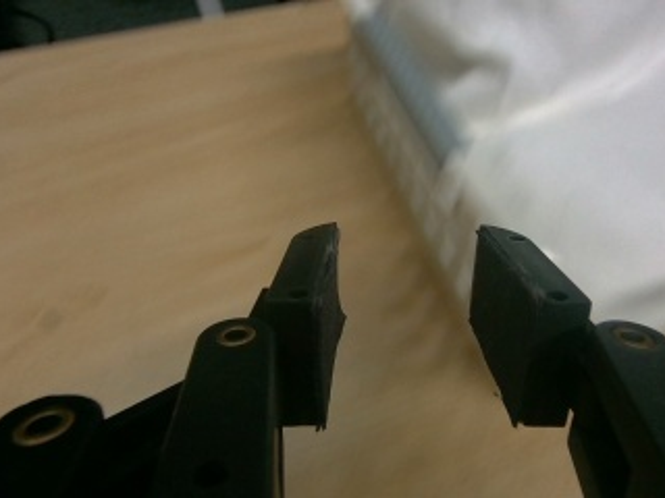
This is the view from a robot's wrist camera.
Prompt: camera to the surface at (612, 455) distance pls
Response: Somewhere near 6.0 centimeters.

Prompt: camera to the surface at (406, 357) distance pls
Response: Somewhere near 17.8 centimeters.

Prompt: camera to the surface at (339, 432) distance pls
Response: Somewhere near 16.3 centimeters.

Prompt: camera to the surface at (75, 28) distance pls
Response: Somewhere near 143.7 centimeters.

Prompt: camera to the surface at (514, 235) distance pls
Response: Somewhere near 9.6 centimeters.

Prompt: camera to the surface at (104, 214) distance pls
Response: Somewhere near 22.2 centimeters.

